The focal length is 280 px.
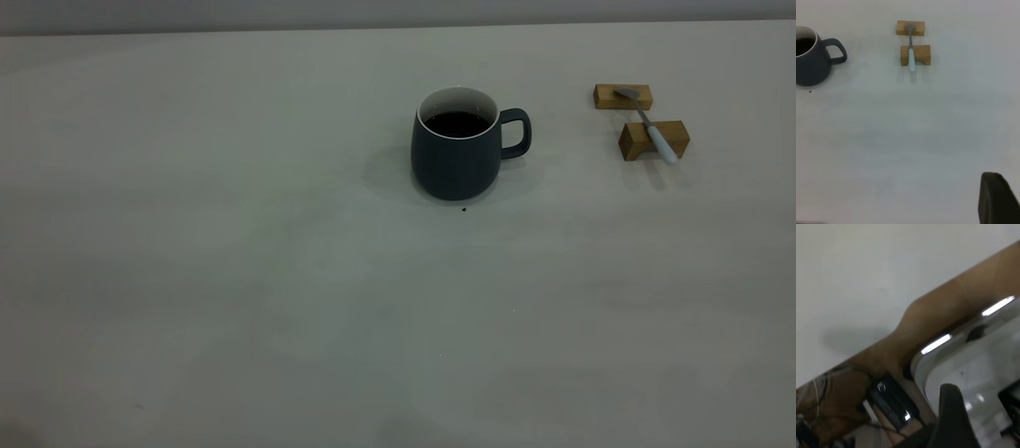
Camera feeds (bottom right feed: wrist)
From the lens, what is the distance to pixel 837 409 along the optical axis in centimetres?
132.5

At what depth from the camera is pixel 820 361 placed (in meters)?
0.41

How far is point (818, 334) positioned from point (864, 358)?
926 mm

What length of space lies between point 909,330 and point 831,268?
94.6 centimetres

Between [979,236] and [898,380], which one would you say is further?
[898,380]

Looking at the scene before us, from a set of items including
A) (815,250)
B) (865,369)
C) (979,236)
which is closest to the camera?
(815,250)

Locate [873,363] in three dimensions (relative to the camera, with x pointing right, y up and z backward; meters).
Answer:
(-0.162, -0.130, -1.326)

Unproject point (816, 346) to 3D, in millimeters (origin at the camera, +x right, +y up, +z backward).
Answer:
(-130, -14, -405)

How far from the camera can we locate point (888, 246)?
40.9 centimetres

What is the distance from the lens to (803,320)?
0.40 metres

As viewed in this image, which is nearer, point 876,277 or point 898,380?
point 876,277

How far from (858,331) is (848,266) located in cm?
9.2

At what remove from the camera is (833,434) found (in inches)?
52.45

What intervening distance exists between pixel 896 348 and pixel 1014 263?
2.306 feet

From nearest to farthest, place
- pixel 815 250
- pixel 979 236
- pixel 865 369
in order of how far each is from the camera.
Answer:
pixel 815 250 < pixel 979 236 < pixel 865 369

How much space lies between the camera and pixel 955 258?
0.42 meters

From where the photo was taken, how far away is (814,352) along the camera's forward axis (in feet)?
1.33

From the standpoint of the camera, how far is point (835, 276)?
402 mm

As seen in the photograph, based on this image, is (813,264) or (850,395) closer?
(813,264)

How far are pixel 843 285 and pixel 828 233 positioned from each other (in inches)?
2.90

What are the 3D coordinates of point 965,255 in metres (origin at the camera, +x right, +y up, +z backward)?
(0.084, 0.118, -0.425)

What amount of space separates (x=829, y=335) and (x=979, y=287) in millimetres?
1102

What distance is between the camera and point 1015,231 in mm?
434
